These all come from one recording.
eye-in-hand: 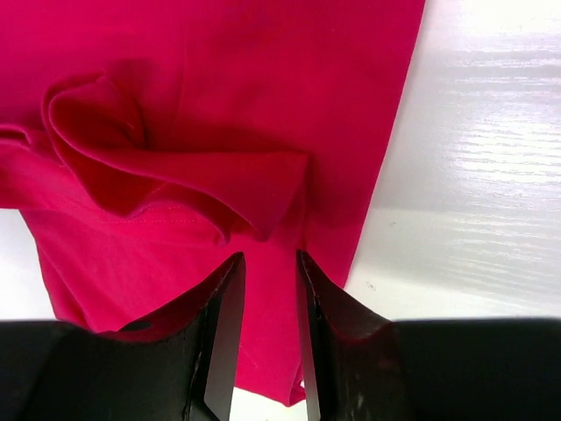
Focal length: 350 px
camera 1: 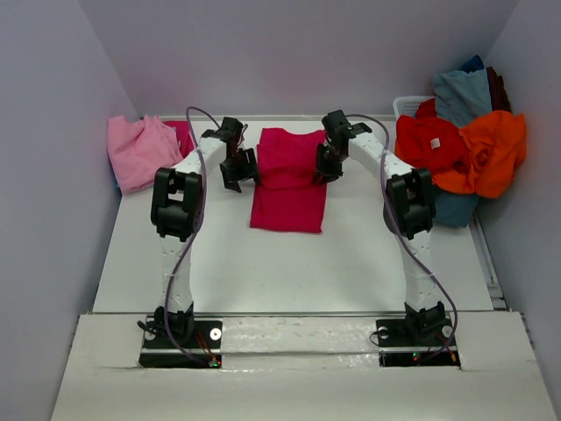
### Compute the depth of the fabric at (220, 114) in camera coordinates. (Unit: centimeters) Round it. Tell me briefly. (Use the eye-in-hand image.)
It's 15 centimeters away.

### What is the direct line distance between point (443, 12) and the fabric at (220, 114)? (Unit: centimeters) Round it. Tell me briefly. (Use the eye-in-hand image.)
Looks like 9 centimeters.

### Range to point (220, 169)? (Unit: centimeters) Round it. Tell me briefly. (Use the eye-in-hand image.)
Approximately 14 centimeters.

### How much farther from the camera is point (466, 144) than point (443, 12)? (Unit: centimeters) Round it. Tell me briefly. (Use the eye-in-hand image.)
Point (466, 144) is 2 centimeters farther back.

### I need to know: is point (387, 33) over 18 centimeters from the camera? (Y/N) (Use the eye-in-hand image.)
N

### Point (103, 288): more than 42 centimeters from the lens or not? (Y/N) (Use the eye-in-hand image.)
N

